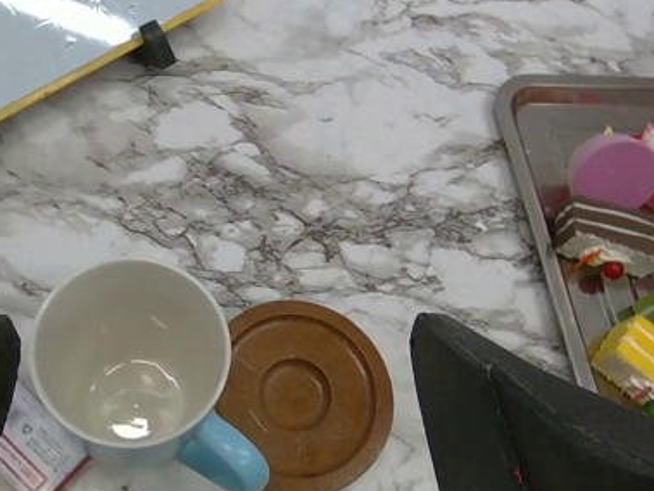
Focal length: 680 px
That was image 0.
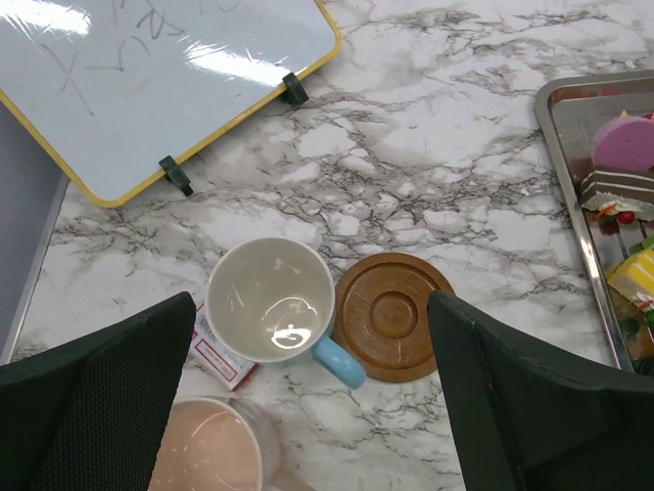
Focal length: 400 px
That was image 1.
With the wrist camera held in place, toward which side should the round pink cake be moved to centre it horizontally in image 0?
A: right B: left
B
